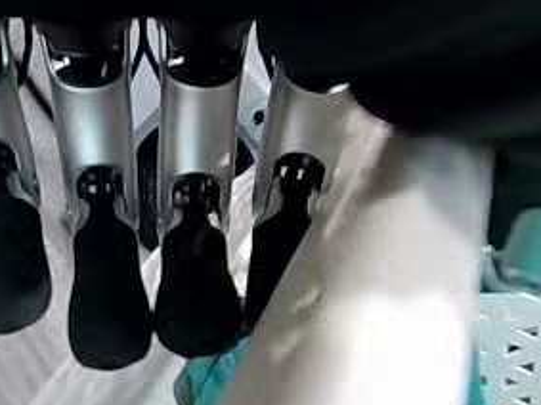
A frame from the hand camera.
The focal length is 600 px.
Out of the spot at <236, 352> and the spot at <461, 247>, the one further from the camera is the spot at <236, 352>.
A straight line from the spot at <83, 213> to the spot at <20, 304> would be 0.9 in long.
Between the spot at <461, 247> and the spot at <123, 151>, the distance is 2.6 in.
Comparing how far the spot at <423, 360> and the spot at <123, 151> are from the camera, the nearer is the spot at <423, 360>.
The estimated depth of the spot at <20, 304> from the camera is 4.4 in.
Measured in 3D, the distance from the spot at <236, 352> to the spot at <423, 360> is 2.9 in.
